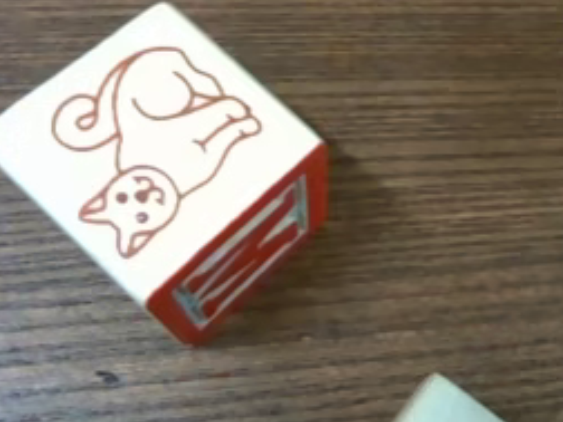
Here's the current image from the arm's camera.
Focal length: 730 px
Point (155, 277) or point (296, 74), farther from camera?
point (296, 74)
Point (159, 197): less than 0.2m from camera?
yes
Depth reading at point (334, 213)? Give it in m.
0.125
